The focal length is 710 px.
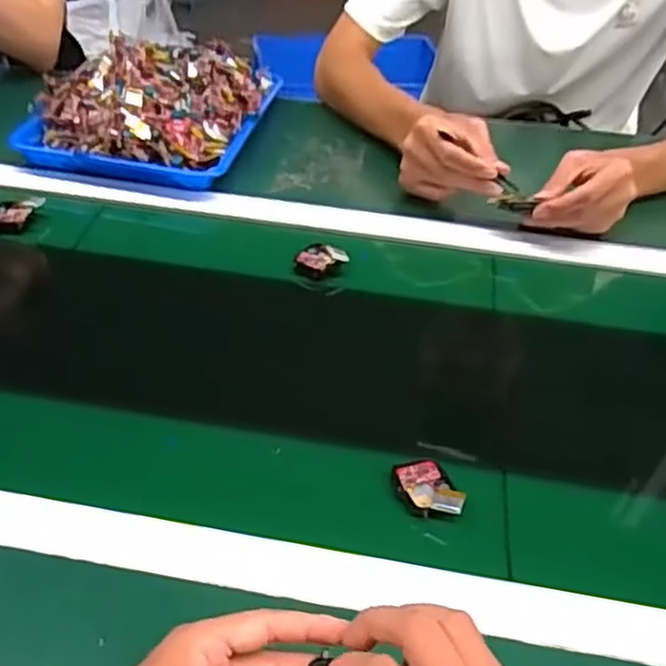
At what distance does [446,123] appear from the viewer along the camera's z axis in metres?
0.780

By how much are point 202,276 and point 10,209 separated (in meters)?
0.608

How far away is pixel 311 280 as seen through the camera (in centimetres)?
69.8

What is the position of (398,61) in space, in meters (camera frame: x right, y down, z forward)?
(0.111, -0.496, 1.501)

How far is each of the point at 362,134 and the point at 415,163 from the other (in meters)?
0.181

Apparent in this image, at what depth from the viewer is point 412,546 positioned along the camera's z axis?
19.07 inches

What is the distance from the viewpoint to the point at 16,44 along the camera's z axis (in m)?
0.953

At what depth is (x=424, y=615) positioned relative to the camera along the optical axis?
11.99 inches

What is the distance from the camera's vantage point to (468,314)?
110.4 centimetres

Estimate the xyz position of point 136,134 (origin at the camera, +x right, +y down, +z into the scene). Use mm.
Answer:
(-213, -201, 783)

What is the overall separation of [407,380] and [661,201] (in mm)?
486

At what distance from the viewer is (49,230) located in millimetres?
726

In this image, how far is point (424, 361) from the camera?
1.176m

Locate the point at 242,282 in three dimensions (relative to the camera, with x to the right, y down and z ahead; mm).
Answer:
(-169, -79, 1298)

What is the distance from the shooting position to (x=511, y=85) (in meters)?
1.028

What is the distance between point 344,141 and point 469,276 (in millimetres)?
242
